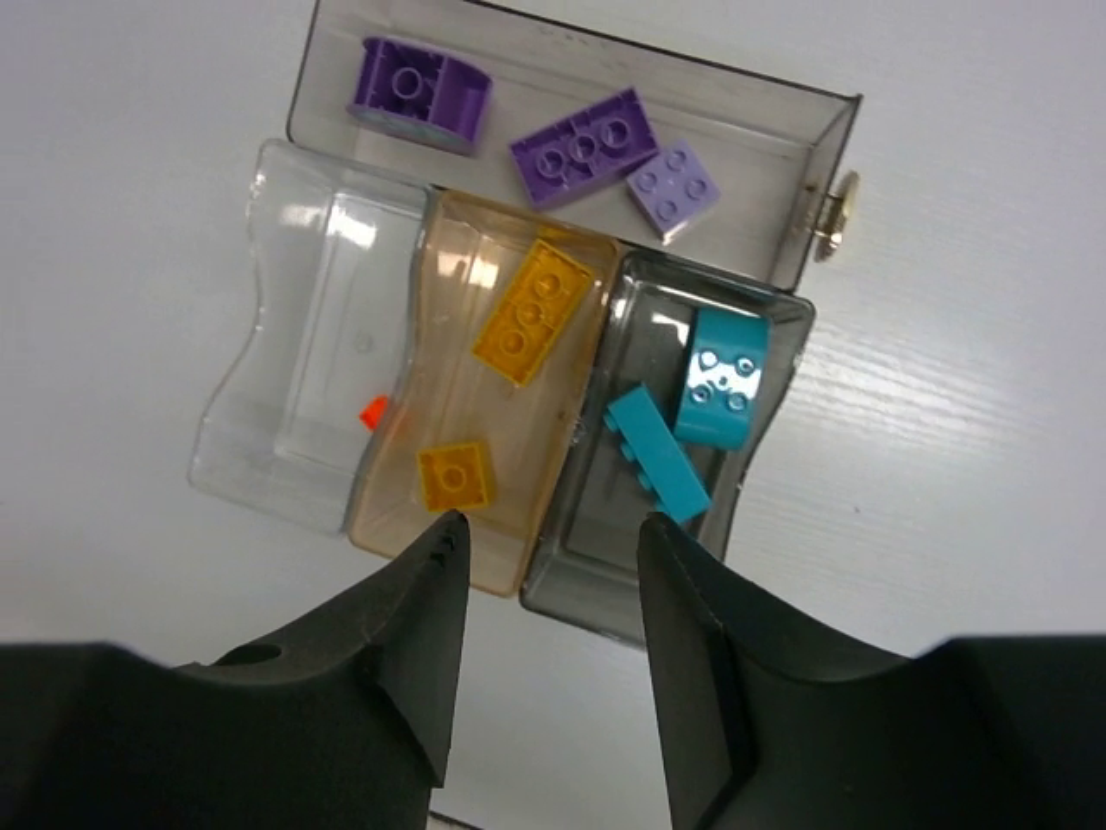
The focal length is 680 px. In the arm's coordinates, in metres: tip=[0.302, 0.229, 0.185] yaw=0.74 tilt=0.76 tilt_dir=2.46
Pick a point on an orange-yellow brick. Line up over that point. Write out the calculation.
Orange-yellow brick: at (550, 284)
Where the gripper would land: (610, 431)
Offset right in the image ≈ -0.028 m
Offset up in the image ≈ 0.072 m
Image right, in the arm's axes = (cos(yaw), sin(yaw)) = (cos(0.74), sin(0.74)) = (0.738, 0.674)
Image up, in the arm's axes = (-sin(yaw), cos(yaw)) = (-0.674, 0.738)
Move = offset right × image right + offset up × image up = -0.028 × (0.738, 0.674) + 0.072 × (-0.674, 0.738) = (-0.069, 0.034) m
Goal = tip + move = (0.302, 0.229) + (-0.069, 0.034) = (0.233, 0.263) m
Distance to move = √((-0.069)² + 0.034²) = 0.077 m
Lined up before moving (within 0.02 m)? 0.077 ≥ 0.02, so no
